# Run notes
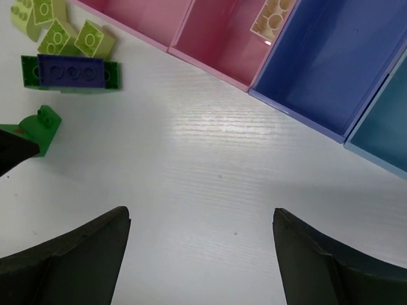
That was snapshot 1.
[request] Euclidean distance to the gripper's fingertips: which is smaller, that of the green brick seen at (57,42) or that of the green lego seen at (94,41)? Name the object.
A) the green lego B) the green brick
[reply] A
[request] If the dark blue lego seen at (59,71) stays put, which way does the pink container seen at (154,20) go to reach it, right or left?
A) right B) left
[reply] B
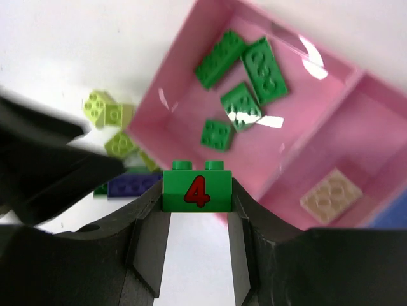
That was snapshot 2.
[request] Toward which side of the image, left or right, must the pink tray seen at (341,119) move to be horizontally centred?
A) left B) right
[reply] A
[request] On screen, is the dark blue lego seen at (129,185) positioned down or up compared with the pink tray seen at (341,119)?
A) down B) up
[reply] A
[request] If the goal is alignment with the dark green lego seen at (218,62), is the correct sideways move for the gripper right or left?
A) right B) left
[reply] A
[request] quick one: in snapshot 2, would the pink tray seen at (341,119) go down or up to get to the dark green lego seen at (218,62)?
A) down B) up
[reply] B
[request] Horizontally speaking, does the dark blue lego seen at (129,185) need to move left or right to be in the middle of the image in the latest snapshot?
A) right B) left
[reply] A
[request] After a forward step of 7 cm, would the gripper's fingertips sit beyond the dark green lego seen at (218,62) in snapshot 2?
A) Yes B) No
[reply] B
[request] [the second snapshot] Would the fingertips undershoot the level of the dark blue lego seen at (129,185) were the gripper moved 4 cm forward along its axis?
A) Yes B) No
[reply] A
